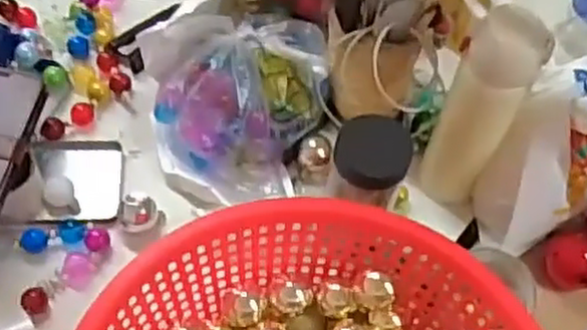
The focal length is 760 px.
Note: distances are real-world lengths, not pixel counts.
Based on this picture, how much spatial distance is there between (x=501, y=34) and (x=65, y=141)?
443mm

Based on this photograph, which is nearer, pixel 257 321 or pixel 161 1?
pixel 257 321

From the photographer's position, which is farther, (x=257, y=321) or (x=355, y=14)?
(x=355, y=14)

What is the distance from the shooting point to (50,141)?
78.4cm

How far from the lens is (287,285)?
2.071ft

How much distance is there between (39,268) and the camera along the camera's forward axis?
2.312 feet

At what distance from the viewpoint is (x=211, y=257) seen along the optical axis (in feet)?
1.977

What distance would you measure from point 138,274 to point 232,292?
94 millimetres

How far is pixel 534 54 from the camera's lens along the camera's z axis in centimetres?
61.9

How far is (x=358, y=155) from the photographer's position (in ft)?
2.067

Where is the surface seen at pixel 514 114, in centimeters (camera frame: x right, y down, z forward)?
(19.0, -4.2, 66.5)

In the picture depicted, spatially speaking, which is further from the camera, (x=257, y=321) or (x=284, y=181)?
(x=284, y=181)

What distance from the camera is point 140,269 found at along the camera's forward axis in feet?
1.857

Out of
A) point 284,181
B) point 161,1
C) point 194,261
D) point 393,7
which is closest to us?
point 194,261

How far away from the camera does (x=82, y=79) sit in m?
0.826

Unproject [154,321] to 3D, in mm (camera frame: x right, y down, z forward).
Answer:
(-109, 122, 585)

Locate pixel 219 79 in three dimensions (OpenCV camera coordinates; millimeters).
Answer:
(-73, -82, 749)

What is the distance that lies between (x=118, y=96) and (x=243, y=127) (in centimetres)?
15.8

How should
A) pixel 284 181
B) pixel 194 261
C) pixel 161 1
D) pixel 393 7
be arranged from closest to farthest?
1. pixel 194 261
2. pixel 393 7
3. pixel 284 181
4. pixel 161 1

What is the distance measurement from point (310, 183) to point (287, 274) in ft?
0.491

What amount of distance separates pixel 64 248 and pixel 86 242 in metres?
0.024

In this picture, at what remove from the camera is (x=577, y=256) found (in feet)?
2.335

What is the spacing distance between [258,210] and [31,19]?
1.350 ft
